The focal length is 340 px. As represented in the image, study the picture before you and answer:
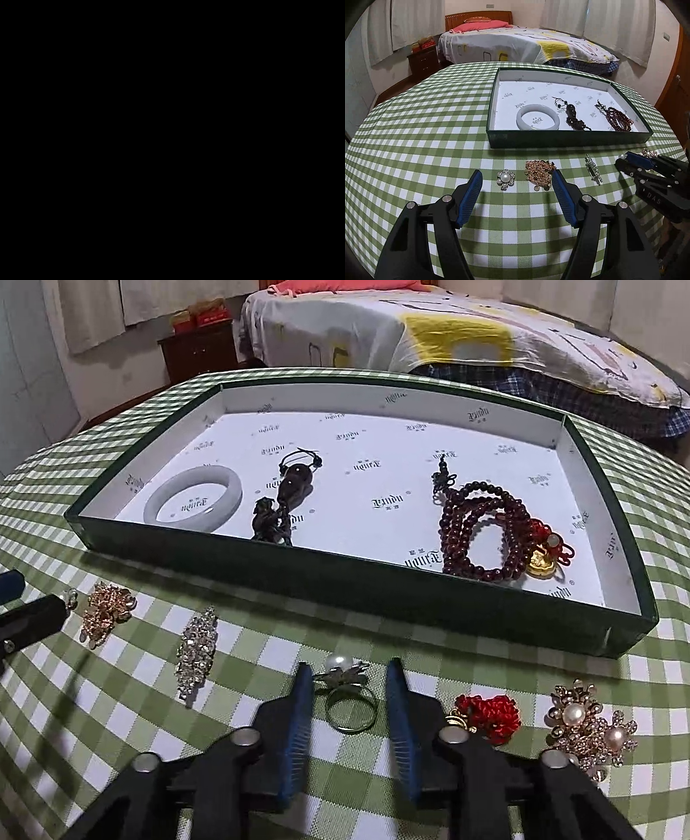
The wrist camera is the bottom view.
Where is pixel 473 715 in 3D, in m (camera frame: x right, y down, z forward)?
(0.046, 0.055, 0.105)

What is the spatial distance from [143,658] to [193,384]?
0.532 m

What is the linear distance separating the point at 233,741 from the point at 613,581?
181 mm

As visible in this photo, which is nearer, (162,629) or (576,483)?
(162,629)

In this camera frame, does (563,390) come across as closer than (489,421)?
No

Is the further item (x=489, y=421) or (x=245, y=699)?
(x=489, y=421)

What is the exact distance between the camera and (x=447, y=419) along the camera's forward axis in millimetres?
264

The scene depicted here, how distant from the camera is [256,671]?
0.423ft

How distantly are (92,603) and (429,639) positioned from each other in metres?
0.178

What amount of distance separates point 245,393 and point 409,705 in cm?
31.6

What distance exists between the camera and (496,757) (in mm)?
63

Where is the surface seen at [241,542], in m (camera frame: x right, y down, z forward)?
(-0.040, -0.007, 0.128)

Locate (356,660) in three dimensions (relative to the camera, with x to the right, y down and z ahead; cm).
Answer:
(0.5, 4.0, 13.1)

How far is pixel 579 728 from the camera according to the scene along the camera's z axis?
0.297ft

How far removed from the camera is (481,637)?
134 mm

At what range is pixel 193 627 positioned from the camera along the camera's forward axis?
133 mm

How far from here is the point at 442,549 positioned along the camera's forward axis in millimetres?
165

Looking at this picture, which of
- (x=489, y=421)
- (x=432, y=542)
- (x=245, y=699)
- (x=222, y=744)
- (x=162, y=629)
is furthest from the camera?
(x=489, y=421)

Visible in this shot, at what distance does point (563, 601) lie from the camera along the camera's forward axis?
10.1 cm

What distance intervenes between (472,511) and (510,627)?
7.0 cm

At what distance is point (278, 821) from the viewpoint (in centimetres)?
8.8

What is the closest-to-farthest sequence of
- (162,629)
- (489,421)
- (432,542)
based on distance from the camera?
(162,629), (432,542), (489,421)

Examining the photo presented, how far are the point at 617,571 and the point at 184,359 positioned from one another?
88.32 inches
